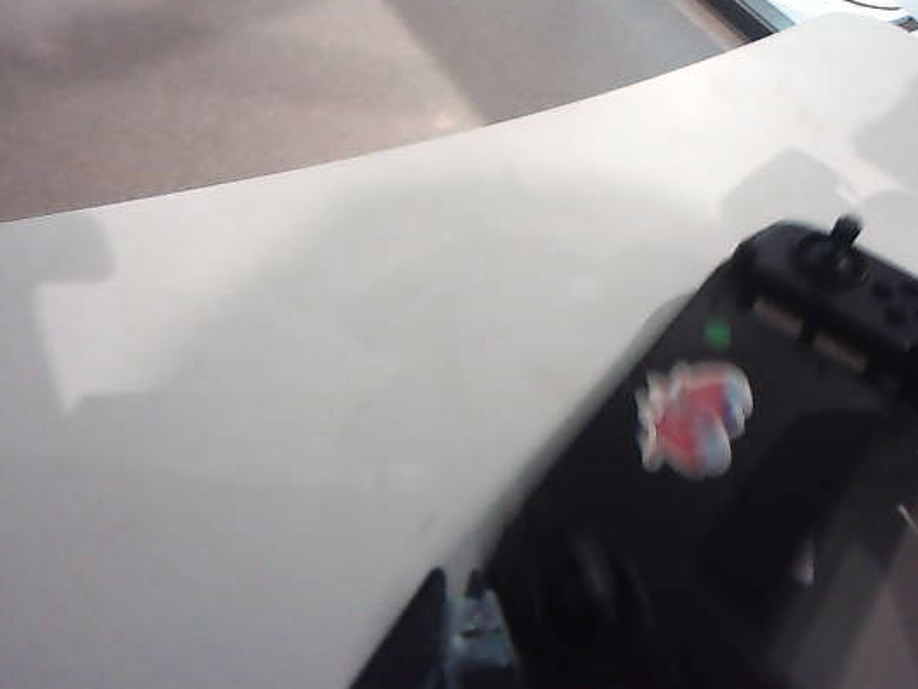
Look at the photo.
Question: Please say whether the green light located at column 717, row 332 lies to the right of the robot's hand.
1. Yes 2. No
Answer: 1. Yes

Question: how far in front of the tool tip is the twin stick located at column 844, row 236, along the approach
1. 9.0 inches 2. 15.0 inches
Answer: 1. 9.0 inches

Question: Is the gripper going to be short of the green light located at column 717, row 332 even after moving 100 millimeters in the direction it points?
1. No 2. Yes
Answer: 2. Yes

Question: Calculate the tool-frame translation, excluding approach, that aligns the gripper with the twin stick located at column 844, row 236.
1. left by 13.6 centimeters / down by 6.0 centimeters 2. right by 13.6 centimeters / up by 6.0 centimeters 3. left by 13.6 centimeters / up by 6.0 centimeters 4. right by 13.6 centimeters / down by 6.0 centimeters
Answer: 4. right by 13.6 centimeters / down by 6.0 centimeters

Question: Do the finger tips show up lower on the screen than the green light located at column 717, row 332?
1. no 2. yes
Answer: 2. yes

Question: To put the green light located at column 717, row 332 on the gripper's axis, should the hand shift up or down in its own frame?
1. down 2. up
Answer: 1. down

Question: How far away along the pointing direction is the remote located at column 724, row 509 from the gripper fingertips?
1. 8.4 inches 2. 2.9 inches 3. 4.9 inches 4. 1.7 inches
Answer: 3. 4.9 inches

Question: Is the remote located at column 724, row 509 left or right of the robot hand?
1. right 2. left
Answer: 1. right

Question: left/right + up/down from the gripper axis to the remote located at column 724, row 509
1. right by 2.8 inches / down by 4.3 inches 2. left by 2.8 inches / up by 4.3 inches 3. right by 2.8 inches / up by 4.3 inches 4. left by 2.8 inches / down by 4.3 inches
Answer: 1. right by 2.8 inches / down by 4.3 inches

